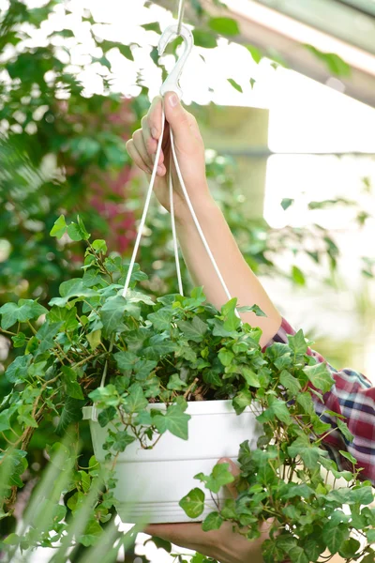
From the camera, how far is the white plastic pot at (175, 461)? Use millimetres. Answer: 1497
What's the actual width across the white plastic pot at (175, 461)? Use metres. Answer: 0.230
